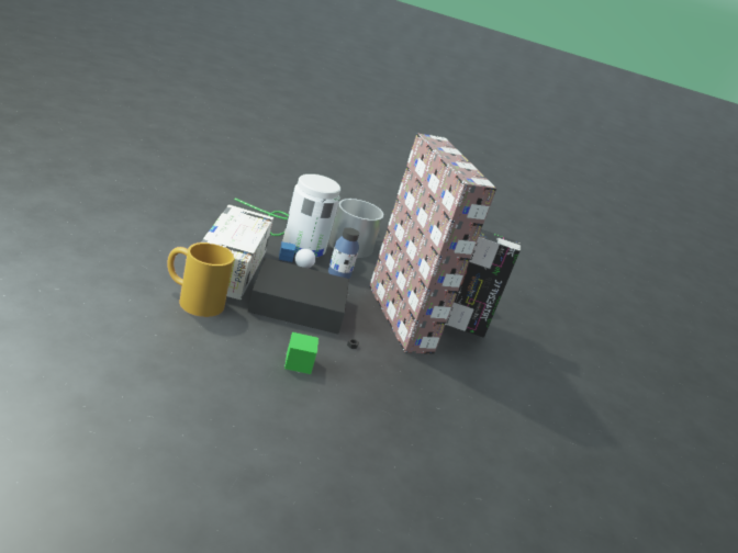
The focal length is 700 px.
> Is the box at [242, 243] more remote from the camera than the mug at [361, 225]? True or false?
false
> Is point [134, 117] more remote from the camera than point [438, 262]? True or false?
true
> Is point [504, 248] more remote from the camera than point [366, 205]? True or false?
false
